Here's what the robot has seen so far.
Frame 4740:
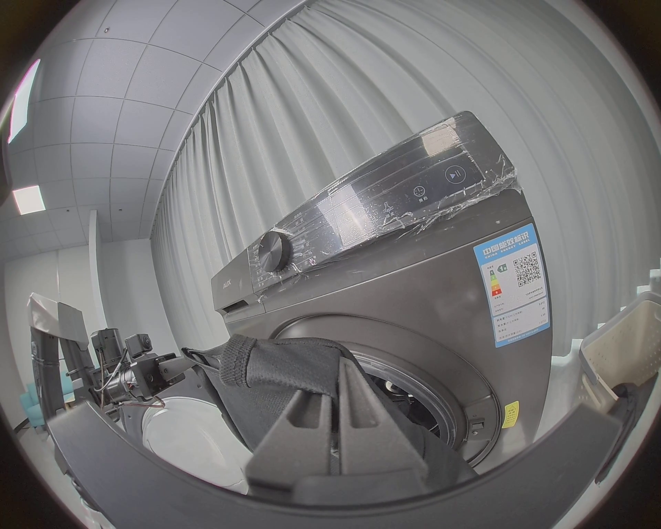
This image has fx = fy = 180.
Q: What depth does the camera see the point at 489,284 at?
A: The camera is 0.133 m from the point at 489,284.
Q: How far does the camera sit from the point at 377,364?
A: The point at 377,364 sits about 0.211 m away.
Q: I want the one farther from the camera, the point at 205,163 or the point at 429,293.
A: The farther one is the point at 205,163.
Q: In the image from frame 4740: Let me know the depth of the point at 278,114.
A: Estimated at 0.867 m.
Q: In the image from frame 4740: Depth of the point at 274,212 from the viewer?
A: About 0.946 m.
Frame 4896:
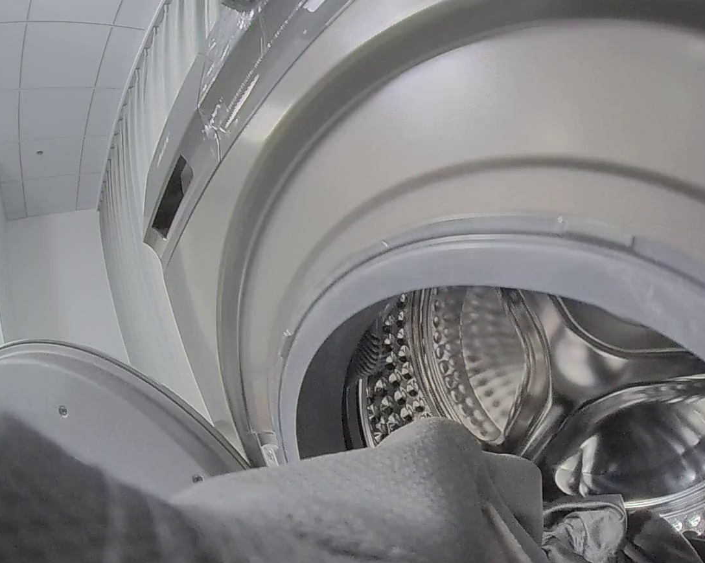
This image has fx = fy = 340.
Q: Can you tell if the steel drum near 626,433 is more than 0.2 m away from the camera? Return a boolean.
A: True
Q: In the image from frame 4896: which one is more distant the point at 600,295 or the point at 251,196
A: I'd go with the point at 251,196.
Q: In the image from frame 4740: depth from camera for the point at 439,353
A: It's roughly 0.169 m from the lens.
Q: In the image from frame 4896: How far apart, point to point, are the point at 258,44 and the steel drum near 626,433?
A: roughly 0.518 m
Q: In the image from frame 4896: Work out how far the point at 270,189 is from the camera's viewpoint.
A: 0.184 m.
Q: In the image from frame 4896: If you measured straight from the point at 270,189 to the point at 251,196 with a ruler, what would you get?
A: That's roughly 0.013 m.
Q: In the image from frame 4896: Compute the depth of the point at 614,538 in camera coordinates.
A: Maybe 0.192 m.
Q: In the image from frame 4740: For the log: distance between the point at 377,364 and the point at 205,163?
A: approx 1.975 m
